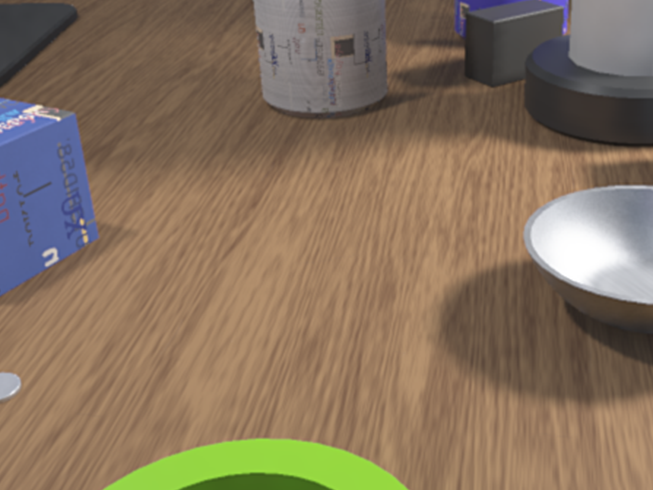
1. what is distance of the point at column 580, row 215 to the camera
It's about 433 mm away.
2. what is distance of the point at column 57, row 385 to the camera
It's about 383 mm away.
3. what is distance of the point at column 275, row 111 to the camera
It's about 637 mm away.
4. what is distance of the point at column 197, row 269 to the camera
It's about 456 mm away.
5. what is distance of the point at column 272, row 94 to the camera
It's about 626 mm away.
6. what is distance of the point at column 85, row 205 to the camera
It's about 477 mm away.
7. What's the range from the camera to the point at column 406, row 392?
Roughly 362 mm.
